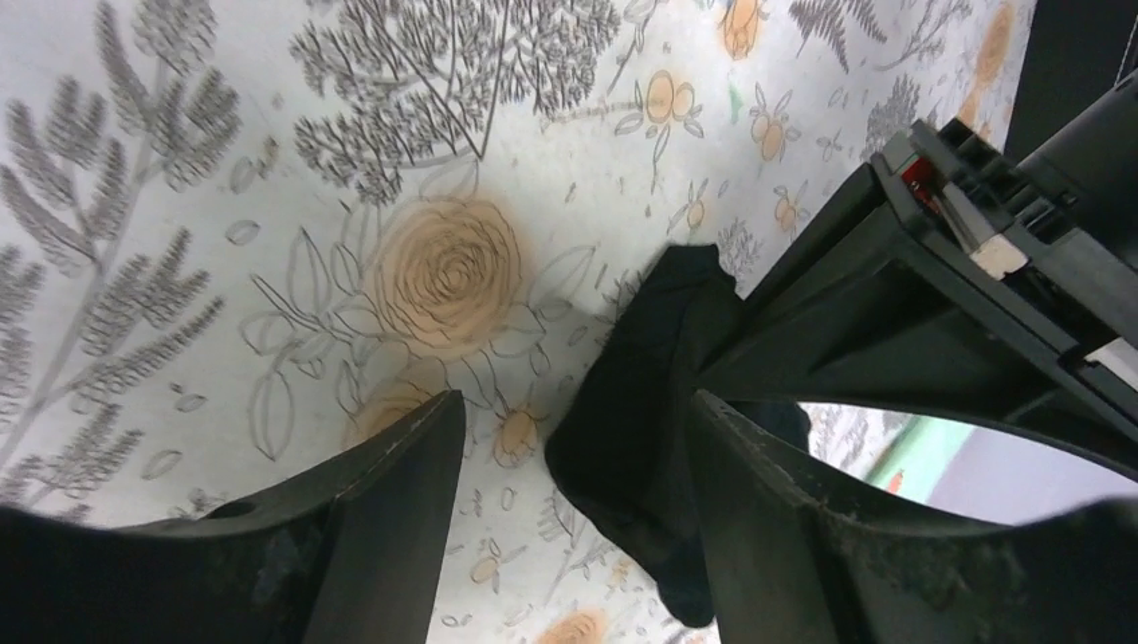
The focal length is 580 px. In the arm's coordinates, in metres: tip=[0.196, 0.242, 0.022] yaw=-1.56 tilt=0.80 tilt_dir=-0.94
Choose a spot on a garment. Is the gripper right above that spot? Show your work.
Garment: at (613, 450)
Where the gripper would land: (524, 369)
Offset right in the picture ≈ 0.007 m
Offset up in the picture ≈ -0.015 m
Picture right, in the arm's axes = (cos(yaw), sin(yaw)) = (cos(-1.56), sin(-1.56)) = (0.011, -1.000)
Picture up, in the arm's axes = (-sin(yaw), cos(yaw)) = (1.000, 0.011)
Move = offset right · picture right + offset up · picture up = 0.007 · (0.011, -1.000) + (-0.015) · (1.000, 0.011) = (-0.015, -0.007) m
Target = tip + move = (0.196, 0.242) + (-0.015, -0.007) = (0.181, 0.235) m
Distance to move = √((-0.015)² + (-0.007)²) = 0.017 m
Lined up (within 0.02 m)? 0.017 < 0.02, so yes
